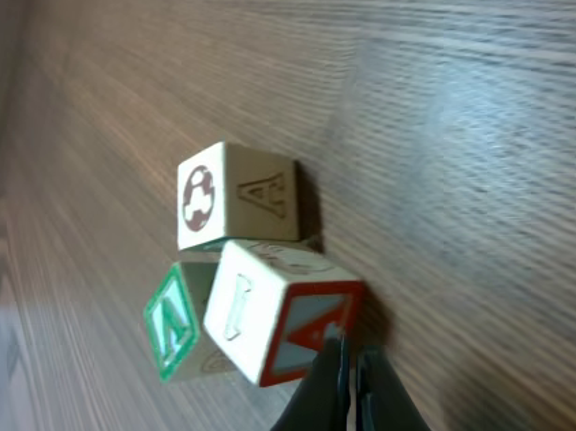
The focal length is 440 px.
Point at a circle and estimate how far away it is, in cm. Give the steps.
Position in the image: (197, 209)
Endpoints: (197, 165), (197, 231)
Apparent span = 231 - 165 = 66 px
Actual span ≈ 2.1 cm
Distance from the camera = focal length × actual span / apparent span = 440 × 2.1 / 66 = 14.0 cm
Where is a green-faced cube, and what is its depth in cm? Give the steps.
Position in the image: (187, 355)
Endpoints: (176, 264), (193, 377)
Apparent span = √((193 - 176)² + (377 - 264)²) = 114 px
Actual span ≈ 3.8 cm
Distance from the camera = focal length × actual span / apparent span = 440 × 3.8 / 114 = 14.7 cm
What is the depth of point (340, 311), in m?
0.123
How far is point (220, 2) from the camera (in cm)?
21.1
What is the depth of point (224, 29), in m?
0.204
